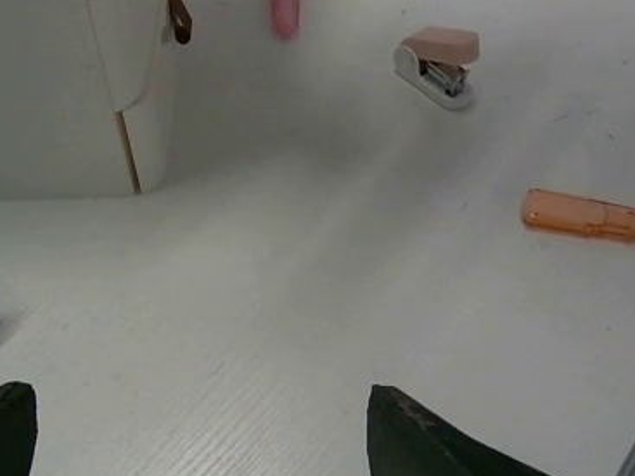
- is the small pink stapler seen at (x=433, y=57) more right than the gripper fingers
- Yes.
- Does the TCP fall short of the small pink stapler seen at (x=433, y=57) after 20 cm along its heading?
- Yes.
